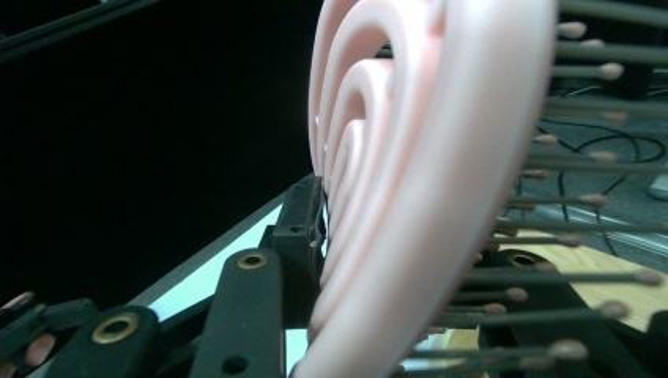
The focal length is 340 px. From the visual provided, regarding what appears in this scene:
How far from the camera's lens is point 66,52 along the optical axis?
1.879 feet

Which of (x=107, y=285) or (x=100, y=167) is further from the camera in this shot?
(x=107, y=285)

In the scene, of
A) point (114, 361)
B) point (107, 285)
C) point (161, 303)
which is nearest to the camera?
point (114, 361)

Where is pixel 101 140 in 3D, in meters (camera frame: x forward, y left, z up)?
(0.636, 0.433, 0.089)

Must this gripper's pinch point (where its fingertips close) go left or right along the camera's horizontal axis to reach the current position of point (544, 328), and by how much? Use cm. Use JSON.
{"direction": "right", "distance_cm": 2.6}

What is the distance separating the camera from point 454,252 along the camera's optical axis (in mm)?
42

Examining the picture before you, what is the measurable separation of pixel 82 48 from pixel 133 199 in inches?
11.31

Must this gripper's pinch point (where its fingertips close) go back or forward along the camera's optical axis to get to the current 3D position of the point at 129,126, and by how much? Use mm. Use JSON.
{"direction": "forward", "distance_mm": 548}

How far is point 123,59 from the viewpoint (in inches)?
24.60

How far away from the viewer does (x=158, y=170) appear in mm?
713

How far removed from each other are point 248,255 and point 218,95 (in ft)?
2.467

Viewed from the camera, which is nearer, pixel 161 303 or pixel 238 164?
pixel 161 303

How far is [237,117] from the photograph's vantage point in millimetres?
795

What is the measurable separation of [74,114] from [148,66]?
0.154 metres

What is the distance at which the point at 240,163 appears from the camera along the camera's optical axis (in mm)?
829

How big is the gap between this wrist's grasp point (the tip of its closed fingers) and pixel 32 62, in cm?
69.5

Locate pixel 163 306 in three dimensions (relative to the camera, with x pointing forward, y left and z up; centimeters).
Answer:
(47.2, 23.6, -16.3)

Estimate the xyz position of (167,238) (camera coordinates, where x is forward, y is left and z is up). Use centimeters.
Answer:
(76.1, 36.9, -11.2)

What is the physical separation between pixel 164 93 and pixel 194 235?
12.68 inches

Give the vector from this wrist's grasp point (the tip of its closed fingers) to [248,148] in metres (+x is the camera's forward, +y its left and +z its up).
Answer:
(0.720, 0.216, 0.103)

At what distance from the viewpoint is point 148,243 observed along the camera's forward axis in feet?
2.419

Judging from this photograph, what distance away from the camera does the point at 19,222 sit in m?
0.590

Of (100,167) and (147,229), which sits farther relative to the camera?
(147,229)

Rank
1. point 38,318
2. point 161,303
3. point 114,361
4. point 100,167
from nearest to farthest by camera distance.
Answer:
point 114,361
point 38,318
point 161,303
point 100,167

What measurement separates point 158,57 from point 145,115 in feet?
0.379

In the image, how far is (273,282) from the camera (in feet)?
0.215

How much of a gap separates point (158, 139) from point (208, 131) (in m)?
0.106
